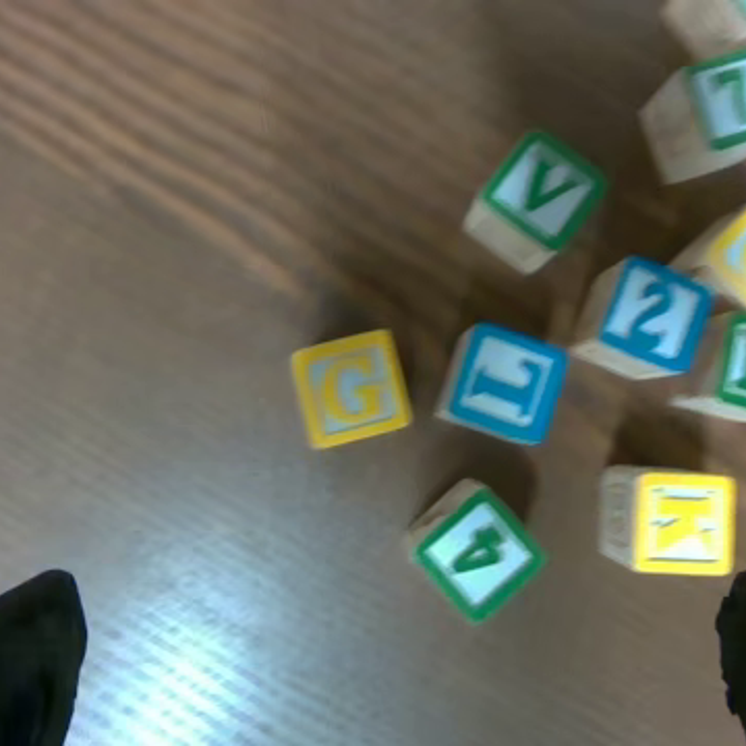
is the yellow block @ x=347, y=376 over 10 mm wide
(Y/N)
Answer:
Y
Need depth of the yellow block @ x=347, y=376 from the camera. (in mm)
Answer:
Approx. 201 mm
